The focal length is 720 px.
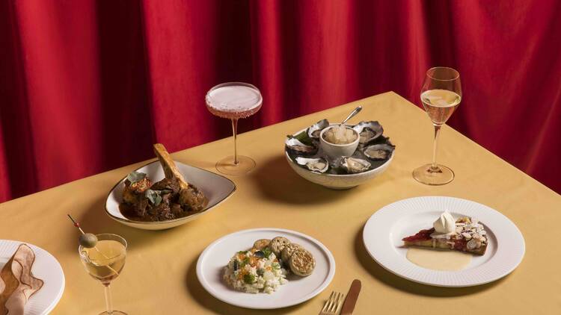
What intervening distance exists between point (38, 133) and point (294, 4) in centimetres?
97

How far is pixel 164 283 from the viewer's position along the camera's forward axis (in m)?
1.34

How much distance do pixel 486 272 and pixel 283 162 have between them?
0.60 m

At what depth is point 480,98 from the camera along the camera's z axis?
9.40 feet

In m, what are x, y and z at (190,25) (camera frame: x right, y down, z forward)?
(-0.30, -0.44, 2.37)

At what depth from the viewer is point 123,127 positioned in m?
2.52

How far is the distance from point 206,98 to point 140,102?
860 mm

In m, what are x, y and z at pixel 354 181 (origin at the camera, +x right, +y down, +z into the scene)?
(0.16, 0.05, 1.56)

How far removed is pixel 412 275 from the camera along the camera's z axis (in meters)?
1.32

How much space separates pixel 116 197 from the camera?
1529 millimetres

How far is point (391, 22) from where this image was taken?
2695 millimetres

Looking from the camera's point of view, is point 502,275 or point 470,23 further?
point 470,23

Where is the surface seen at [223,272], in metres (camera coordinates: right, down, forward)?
(-0.11, 0.22, 1.35)

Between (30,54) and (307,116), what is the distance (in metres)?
0.91

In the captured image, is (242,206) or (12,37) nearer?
(242,206)

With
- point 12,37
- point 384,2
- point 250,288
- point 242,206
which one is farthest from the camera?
point 384,2

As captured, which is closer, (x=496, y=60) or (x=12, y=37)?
(x=12, y=37)

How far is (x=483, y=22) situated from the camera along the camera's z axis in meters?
2.73

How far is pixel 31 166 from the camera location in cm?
244

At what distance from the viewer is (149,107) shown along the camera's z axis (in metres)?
2.48

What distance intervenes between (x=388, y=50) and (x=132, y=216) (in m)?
1.55

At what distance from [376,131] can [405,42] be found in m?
1.05

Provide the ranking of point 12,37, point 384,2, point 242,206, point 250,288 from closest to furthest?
point 250,288
point 242,206
point 12,37
point 384,2
